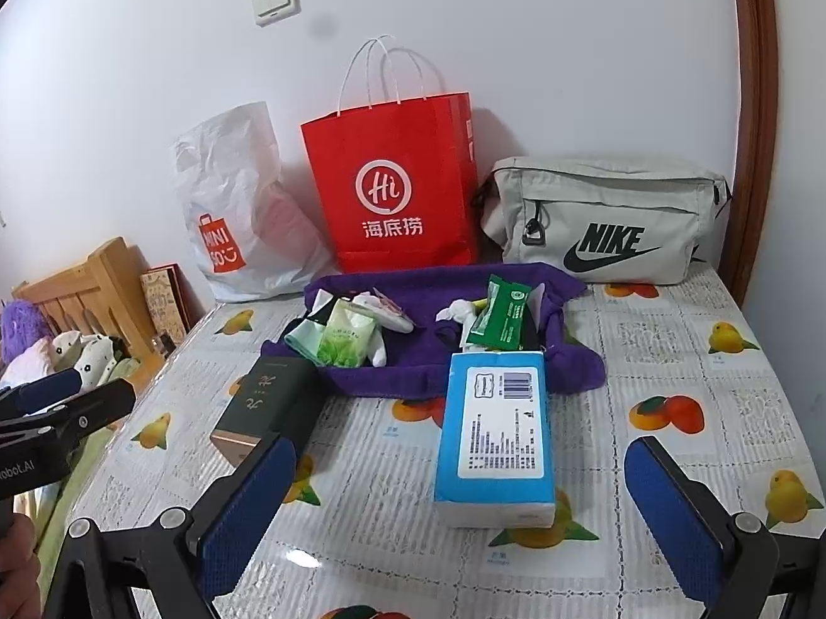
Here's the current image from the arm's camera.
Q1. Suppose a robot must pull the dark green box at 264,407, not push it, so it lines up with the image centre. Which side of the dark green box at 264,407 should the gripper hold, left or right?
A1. right

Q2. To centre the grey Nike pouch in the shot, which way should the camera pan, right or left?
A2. right

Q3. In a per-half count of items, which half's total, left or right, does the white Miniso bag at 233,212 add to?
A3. left

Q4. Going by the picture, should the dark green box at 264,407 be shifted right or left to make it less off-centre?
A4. right

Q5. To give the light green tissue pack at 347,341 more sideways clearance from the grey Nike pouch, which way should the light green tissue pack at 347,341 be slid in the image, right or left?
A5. left

